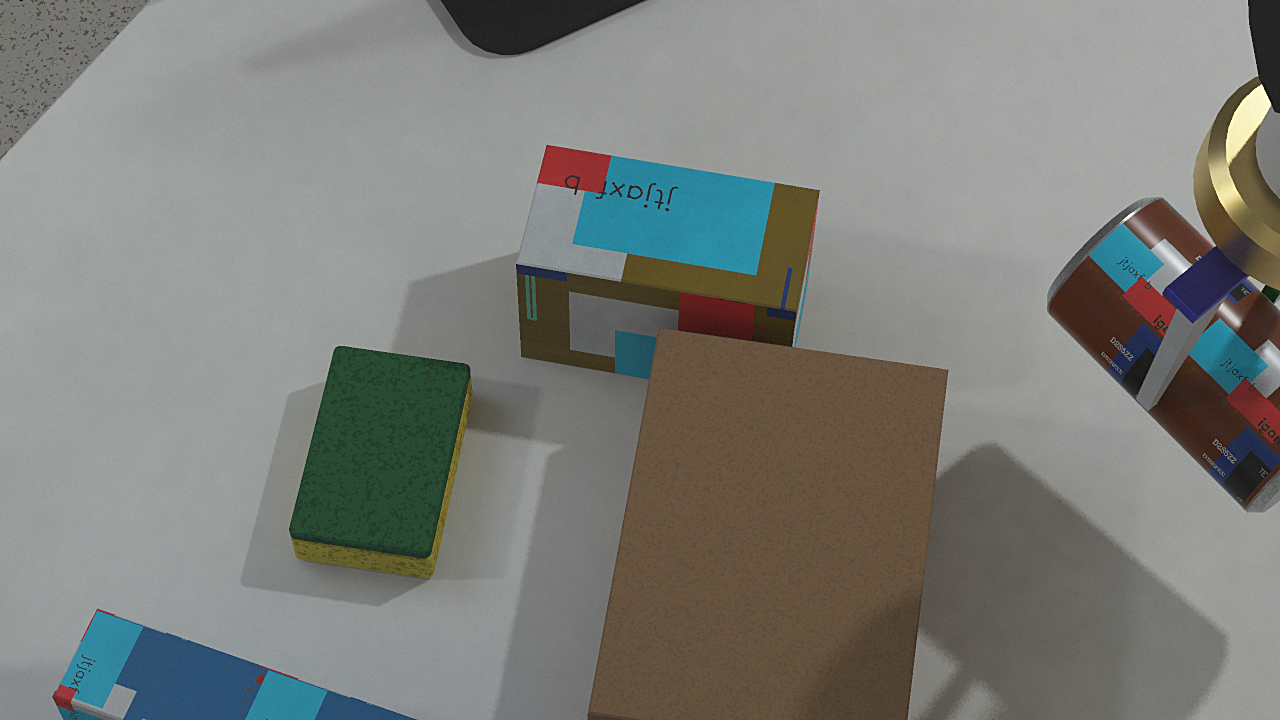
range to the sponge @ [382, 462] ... 111.6 centimeters
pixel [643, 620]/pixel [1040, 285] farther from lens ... pixel [1040, 285]
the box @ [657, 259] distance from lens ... 110.5 centimeters
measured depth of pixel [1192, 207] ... 121.9 centimeters
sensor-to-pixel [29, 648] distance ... 110.0 centimeters
